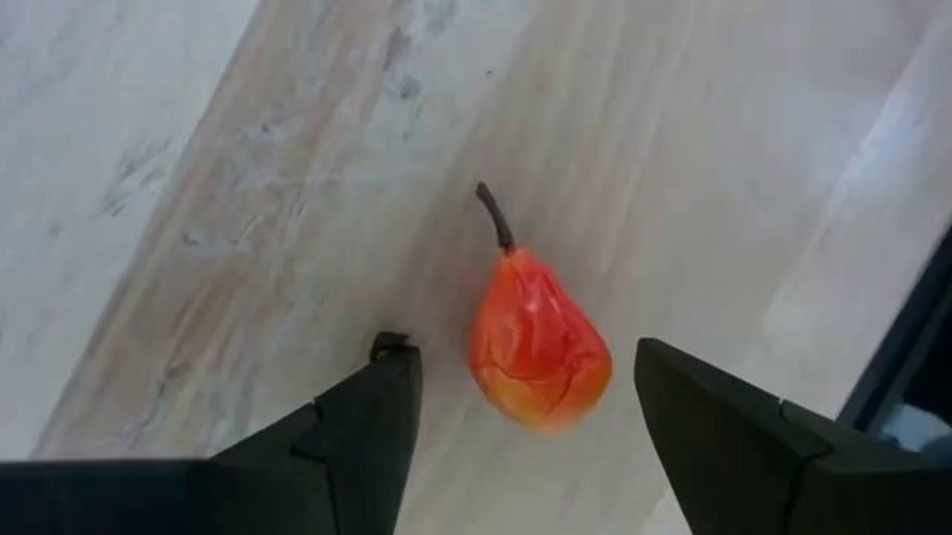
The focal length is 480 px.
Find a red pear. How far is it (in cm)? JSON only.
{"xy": [539, 339], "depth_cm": 8.5}
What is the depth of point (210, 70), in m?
0.084
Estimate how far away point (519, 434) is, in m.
0.112
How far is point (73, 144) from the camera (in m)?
0.081
